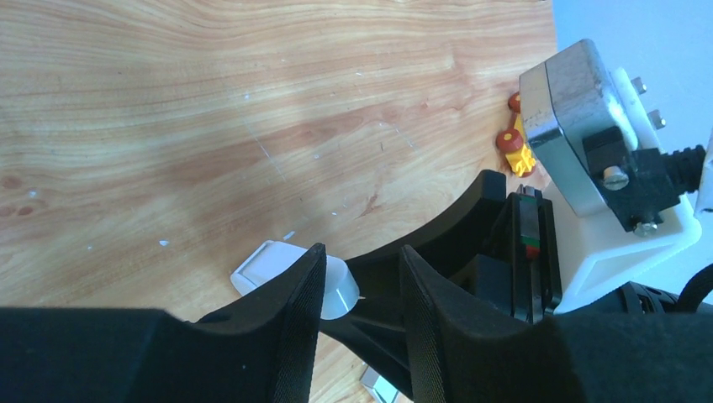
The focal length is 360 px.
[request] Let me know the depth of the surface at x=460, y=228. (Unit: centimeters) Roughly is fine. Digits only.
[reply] 16
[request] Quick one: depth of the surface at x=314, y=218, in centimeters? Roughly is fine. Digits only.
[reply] 23
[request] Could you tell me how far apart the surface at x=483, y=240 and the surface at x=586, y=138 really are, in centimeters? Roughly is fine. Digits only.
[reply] 8
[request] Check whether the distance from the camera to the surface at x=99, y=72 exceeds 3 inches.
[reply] Yes.
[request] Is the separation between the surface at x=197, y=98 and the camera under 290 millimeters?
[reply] Yes.
